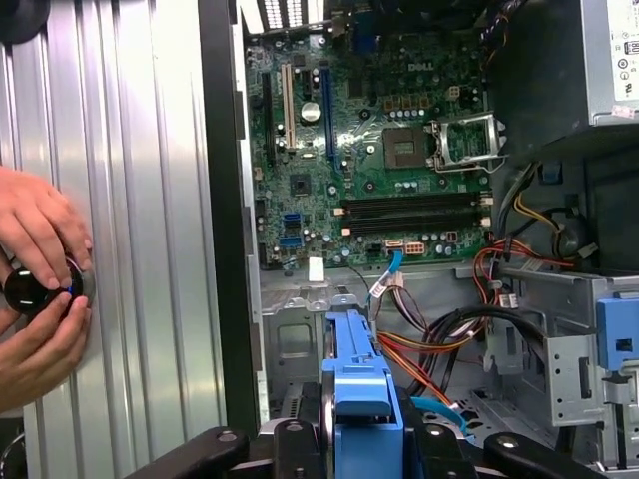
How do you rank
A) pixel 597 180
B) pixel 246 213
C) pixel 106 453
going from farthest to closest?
1. pixel 106 453
2. pixel 597 180
3. pixel 246 213

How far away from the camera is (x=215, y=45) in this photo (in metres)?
0.251

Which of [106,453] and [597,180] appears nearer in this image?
[597,180]

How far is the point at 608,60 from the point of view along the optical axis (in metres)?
0.268

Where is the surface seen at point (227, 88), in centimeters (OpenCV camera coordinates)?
(-5.9, -10.0, 25.2)

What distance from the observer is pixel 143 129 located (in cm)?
42.4

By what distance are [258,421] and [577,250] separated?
1.189 feet

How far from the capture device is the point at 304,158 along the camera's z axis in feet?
1.328

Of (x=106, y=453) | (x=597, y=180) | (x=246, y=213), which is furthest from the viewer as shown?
(x=106, y=453)

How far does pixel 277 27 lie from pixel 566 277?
345 mm

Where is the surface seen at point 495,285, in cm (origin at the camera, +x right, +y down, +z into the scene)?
(16.9, 4.0, 37.7)

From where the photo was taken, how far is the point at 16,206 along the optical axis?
0.360m

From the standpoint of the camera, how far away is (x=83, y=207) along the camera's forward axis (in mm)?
425

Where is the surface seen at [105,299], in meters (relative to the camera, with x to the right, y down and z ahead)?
(-0.232, 0.060, 0.426)

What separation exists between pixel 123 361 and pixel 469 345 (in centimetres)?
37.5

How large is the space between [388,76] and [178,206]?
0.261 metres

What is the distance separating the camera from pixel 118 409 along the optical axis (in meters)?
0.426

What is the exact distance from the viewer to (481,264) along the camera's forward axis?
0.408 metres

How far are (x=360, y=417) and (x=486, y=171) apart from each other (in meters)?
0.352

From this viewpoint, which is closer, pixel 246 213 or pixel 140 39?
pixel 246 213

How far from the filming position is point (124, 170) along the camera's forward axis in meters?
0.425

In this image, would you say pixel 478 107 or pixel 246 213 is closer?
pixel 246 213

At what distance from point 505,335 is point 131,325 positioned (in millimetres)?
383
